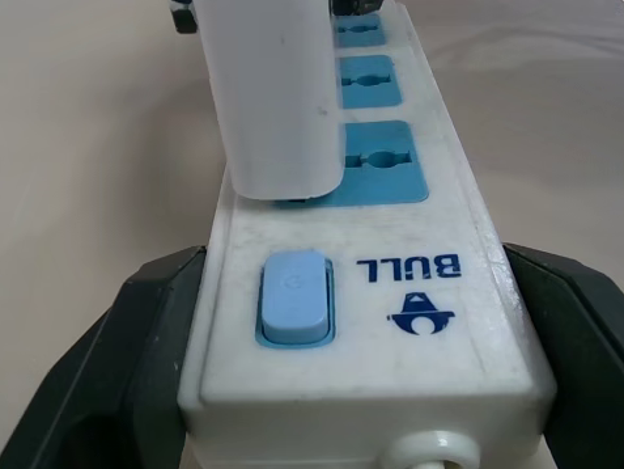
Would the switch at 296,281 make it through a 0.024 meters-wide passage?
Yes
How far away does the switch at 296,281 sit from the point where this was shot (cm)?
8.6 centimeters
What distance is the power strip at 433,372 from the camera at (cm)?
7.6 centimeters
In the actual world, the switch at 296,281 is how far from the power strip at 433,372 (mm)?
26 millimeters
